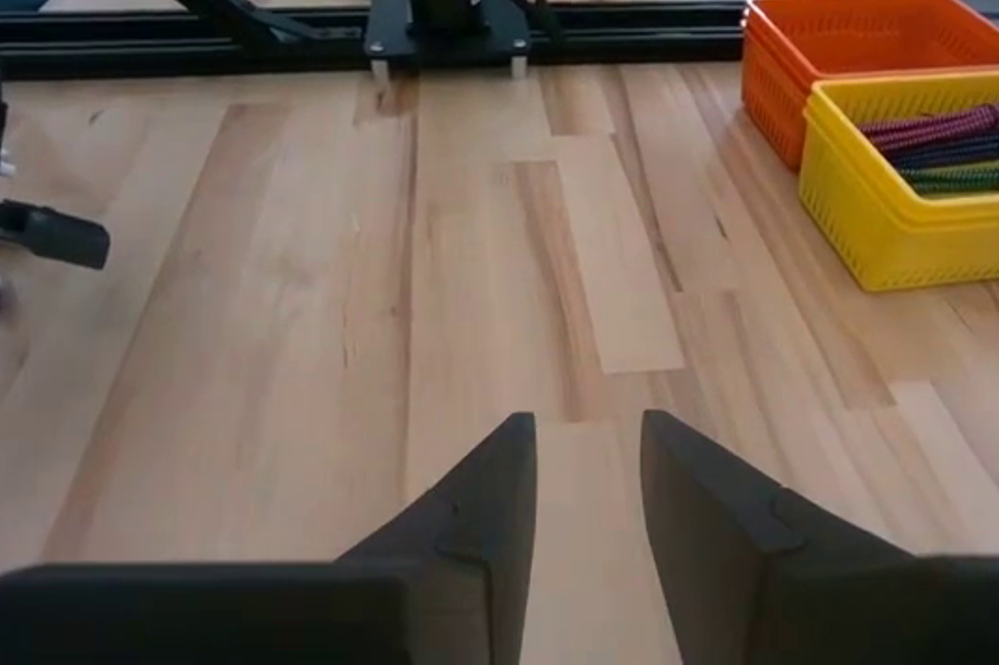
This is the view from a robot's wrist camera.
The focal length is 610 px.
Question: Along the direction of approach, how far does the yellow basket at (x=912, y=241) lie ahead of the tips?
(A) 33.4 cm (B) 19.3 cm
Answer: (B)

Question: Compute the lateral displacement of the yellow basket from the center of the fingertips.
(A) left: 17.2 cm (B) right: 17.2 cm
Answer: (B)

